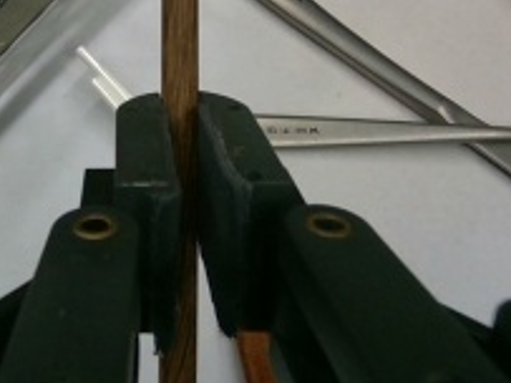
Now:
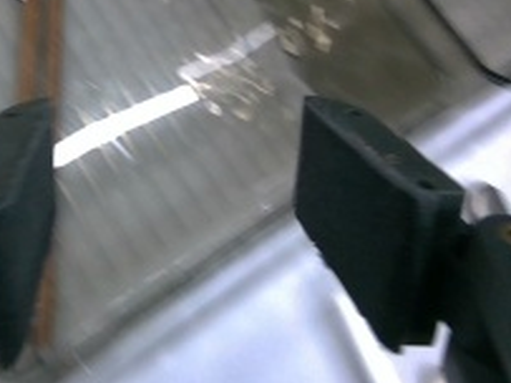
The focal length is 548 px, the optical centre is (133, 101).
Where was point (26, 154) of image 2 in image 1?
on the gripper
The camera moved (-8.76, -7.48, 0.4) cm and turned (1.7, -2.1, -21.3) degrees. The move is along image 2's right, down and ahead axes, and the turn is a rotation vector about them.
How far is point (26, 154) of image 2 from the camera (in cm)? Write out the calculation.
Match in image 1: it moves with the camera, so can't triangulate
Depth: about 8.2 cm
